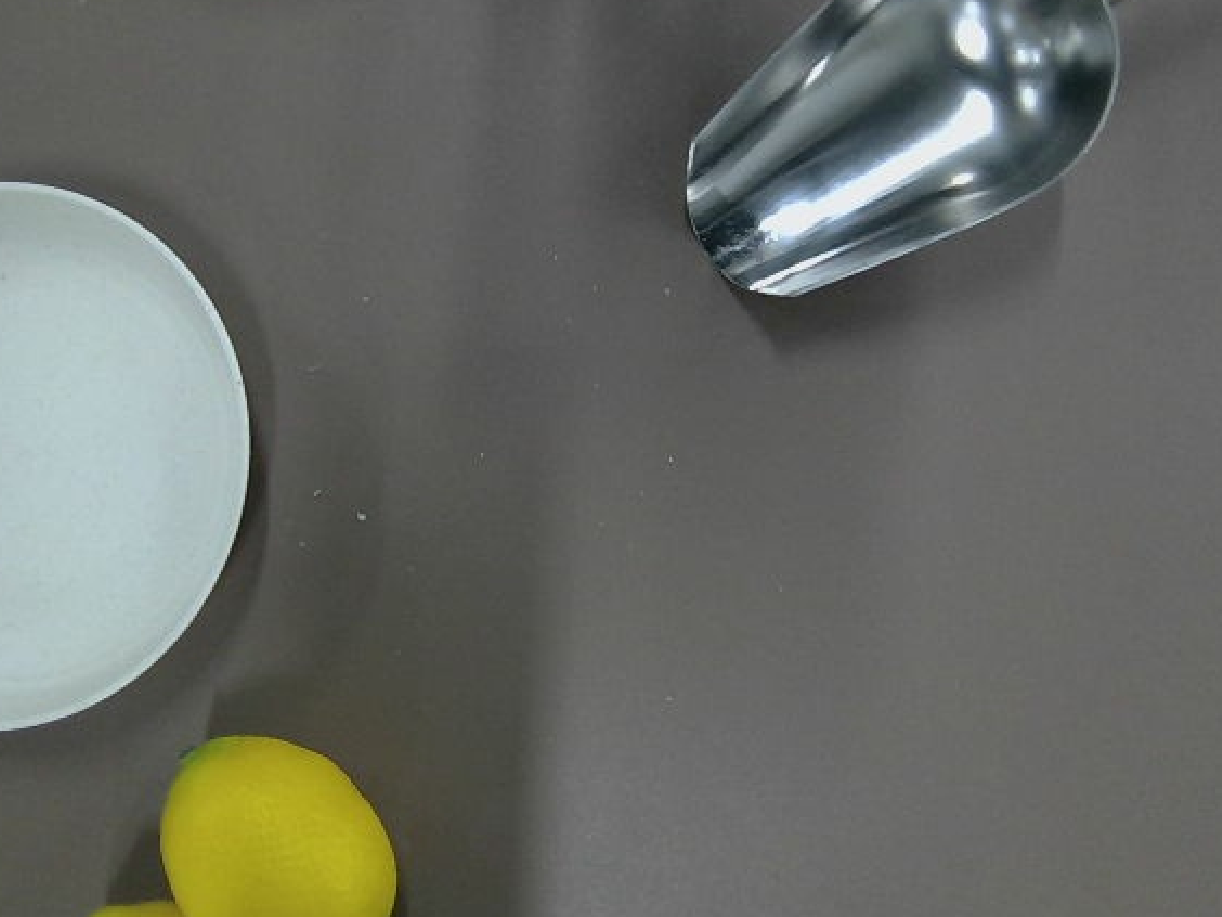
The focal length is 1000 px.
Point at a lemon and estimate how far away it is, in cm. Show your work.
Location: (276, 846)
Edge pixels: (161, 837), (386, 837)
Apparent size = 386 - 161 = 225 px
Real size ≈ 7.2 cm
Depth = focal length · real size / apparent size = 1000 · 7.2 / 225 = 32.0 cm
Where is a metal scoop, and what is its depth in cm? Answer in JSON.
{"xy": [950, 83], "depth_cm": 34.8}
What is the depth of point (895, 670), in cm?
36.0
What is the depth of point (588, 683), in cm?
36.8
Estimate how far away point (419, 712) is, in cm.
37.1
